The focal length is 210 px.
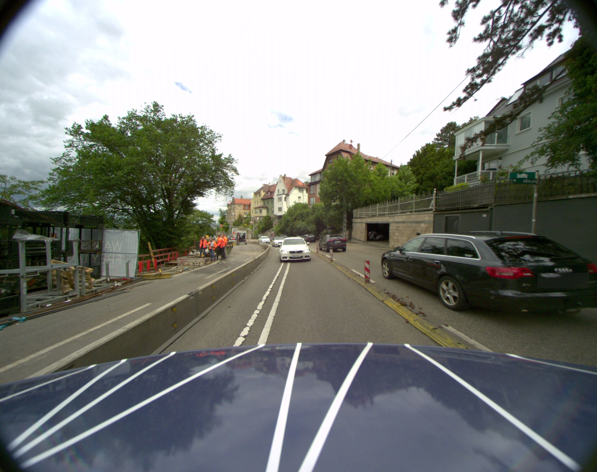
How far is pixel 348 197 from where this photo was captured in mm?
29065

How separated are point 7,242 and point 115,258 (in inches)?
109

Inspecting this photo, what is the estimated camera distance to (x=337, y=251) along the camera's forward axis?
19.0 meters

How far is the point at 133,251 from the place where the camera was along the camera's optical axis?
7891 millimetres

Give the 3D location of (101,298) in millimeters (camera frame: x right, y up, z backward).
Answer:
(-5812, -1761, -6145)

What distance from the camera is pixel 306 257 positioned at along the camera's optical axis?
42.8 feet

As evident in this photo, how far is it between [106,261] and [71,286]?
1.99 m

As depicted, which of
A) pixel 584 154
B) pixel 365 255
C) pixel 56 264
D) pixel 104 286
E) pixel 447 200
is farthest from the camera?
pixel 365 255

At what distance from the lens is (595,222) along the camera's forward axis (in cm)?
480

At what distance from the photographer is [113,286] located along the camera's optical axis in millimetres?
7771

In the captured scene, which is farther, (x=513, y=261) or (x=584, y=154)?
(x=584, y=154)

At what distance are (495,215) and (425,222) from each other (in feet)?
18.5

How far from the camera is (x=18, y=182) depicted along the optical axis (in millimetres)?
10671

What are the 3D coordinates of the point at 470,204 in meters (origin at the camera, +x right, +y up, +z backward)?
(8.01, 1.59, -9.83)

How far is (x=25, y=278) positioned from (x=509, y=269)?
9.46 meters

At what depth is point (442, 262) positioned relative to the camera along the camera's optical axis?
450cm

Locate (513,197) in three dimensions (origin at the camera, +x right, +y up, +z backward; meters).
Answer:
(8.44, 1.60, -8.25)

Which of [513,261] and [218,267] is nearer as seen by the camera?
[513,261]

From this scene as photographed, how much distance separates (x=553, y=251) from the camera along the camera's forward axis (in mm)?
2866

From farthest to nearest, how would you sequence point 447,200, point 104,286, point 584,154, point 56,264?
point 447,200
point 104,286
point 56,264
point 584,154

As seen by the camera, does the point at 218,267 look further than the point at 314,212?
No

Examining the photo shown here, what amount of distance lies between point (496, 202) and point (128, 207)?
23348 millimetres

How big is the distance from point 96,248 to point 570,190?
17.2 m
